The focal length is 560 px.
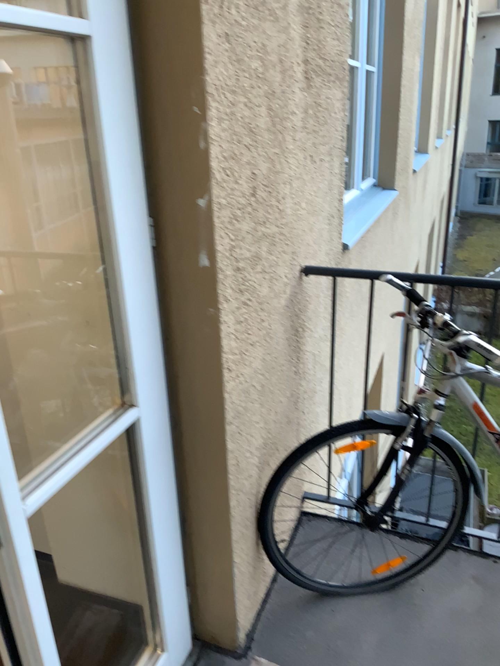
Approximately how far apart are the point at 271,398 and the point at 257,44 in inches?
41.3

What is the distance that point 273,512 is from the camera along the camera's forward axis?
1.95 m

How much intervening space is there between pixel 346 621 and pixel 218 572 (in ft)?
1.54

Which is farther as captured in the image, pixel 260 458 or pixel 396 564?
pixel 396 564

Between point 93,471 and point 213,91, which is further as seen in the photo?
point 93,471

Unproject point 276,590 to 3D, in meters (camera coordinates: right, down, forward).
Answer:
(0.09, 0.90, 1.89)

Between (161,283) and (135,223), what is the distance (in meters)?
0.18

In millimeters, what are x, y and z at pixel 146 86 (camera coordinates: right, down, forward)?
(-211, -491, 1135)

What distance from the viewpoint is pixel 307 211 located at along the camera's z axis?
2.03m

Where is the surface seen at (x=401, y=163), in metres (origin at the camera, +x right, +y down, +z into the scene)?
(1.17, -1.25, 4.27)

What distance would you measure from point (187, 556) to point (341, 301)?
1.90m

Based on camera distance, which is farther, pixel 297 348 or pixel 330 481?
pixel 330 481

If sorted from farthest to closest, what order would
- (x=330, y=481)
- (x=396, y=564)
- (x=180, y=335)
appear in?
(x=330, y=481) > (x=396, y=564) > (x=180, y=335)

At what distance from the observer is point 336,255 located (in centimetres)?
257

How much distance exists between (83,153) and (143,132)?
5.4 inches

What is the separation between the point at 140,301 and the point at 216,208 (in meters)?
0.28

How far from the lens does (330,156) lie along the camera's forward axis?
234cm

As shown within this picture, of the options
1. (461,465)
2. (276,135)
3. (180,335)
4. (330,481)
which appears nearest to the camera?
(180,335)

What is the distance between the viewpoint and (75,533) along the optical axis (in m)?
1.94

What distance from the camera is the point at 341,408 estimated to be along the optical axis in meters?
3.11

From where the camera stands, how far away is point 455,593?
1.86m

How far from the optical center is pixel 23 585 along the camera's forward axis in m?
1.01

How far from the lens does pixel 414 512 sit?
2.10m
